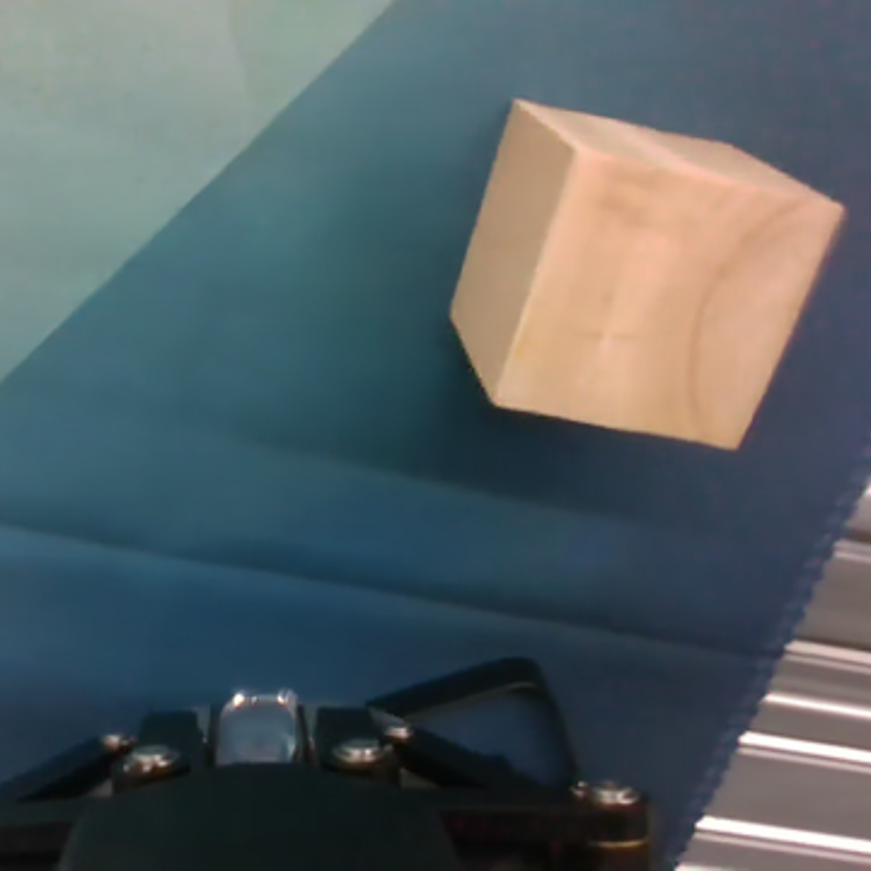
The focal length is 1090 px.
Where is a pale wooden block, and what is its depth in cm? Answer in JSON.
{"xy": [639, 274], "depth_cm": 23.4}
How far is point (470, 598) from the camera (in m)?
0.340
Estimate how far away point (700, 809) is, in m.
0.380
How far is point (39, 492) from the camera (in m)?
0.321
